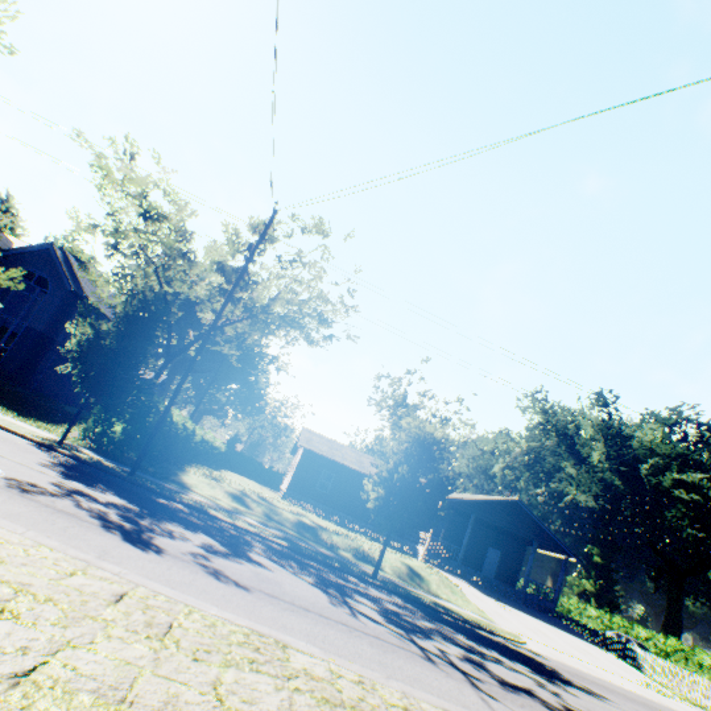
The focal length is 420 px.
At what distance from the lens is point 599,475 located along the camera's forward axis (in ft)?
219

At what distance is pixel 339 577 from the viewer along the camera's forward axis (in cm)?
1266

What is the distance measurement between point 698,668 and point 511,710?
153 feet

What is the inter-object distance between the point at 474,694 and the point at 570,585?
73.9 metres

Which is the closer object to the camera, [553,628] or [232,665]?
[232,665]

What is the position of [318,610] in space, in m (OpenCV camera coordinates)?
(-0.70, 4.83, 7.69)

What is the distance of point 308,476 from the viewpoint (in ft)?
107

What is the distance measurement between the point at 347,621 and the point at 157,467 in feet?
50.6

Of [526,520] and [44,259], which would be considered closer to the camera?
[44,259]

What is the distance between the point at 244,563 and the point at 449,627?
7.02 metres

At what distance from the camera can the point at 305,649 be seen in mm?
5353

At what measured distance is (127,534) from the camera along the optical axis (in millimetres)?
7166

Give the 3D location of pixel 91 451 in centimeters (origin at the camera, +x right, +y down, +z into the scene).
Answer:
(-1055, 390, 1638)

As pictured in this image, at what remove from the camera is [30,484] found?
7.78m

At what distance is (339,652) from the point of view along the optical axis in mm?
5863

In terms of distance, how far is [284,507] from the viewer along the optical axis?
78.7ft

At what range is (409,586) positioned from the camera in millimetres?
17272

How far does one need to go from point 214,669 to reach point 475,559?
34.4 metres

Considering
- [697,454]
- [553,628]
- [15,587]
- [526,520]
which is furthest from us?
[697,454]

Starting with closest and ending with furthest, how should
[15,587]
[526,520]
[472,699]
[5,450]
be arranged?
1. [15,587]
2. [472,699]
3. [5,450]
4. [526,520]

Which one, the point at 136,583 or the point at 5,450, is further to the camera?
the point at 5,450

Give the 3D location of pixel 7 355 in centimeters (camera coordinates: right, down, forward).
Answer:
(-2104, 9, 2493)

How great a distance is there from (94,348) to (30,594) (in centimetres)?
1229
